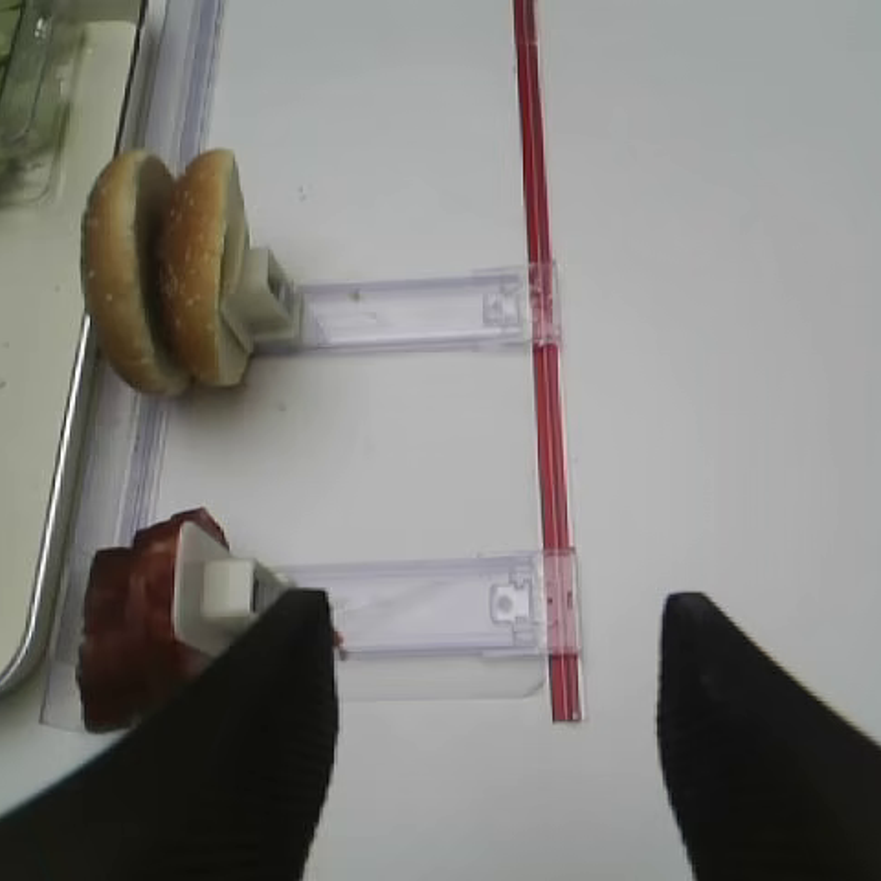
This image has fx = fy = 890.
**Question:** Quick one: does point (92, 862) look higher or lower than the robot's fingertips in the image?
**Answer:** lower

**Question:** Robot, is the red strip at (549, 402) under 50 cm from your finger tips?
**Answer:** yes

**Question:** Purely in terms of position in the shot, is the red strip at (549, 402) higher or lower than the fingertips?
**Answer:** higher

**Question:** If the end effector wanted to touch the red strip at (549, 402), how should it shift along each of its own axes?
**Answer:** right 2.2 cm, down 5.6 cm, forward 24.1 cm

